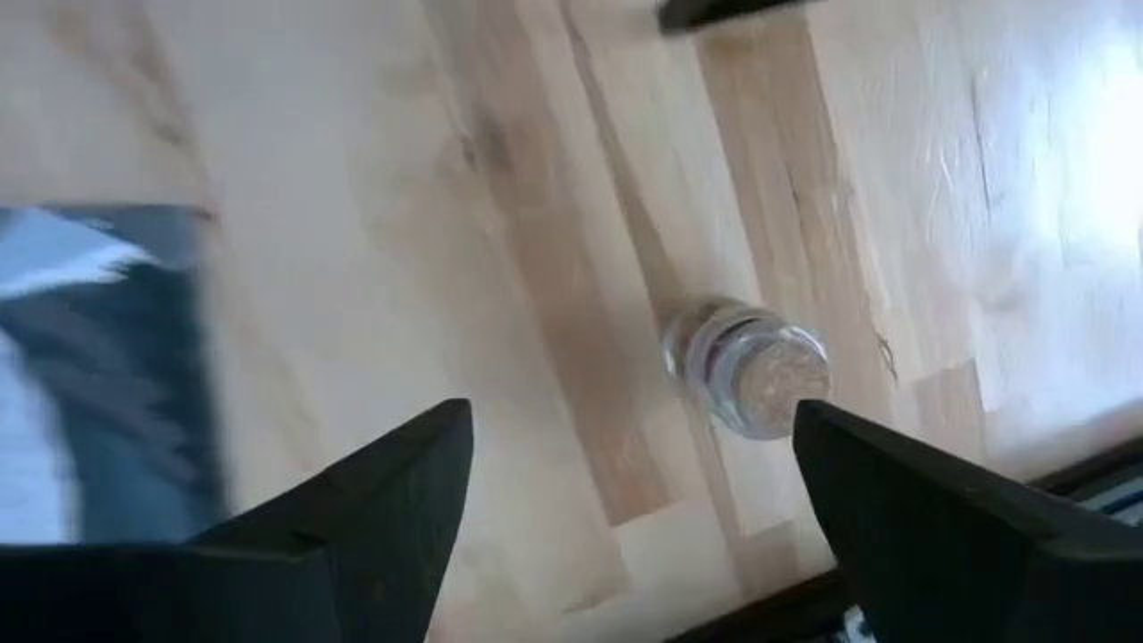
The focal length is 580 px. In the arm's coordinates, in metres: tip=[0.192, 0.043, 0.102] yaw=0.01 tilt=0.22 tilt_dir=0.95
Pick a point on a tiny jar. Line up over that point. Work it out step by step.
Tiny jar: at (750, 368)
Spot straight below the gripper: (572, 319)
Gap right in the image: about 0.053 m
Gap up in the image: about -0.011 m
Image right, in the arm's axes = (cos(yaw), sin(yaw)) = (cos(0.01), sin(0.01)) = (1.000, 0.010)
Image up, in the arm's axes = (-sin(yaw), cos(yaw)) = (-0.010, 1.000)
Move = gap right * image right + gap up * image up = 0.053 * (1.000, 0.010) + (-0.011) * (-0.010, 1.000) = (0.053, -0.010) m
Goal = tip + move = (0.192, 0.043) + (0.053, -0.010) = (0.245, 0.033) m
Length of the move = sqrt(0.053^2 + (-0.010)^2) = 0.054 m
Lined up to begin with (within 0.02 m)? 0.054 >= 0.02, so no
